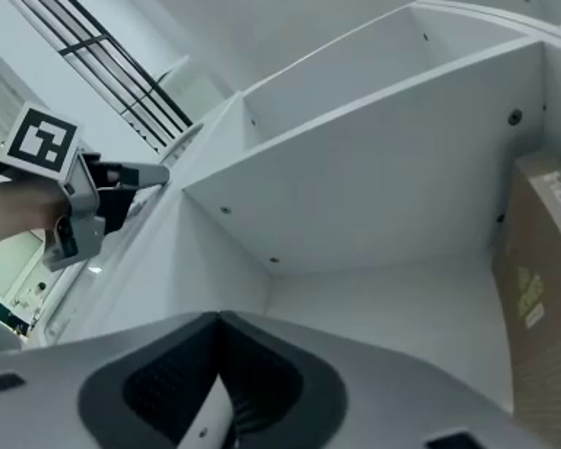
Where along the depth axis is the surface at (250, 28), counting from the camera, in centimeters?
318.5 cm or so.
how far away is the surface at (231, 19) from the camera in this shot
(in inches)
113.2 in from the camera.
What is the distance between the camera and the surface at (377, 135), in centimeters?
Maybe 18.0 cm.
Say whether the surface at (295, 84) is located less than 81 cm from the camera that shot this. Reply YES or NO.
YES
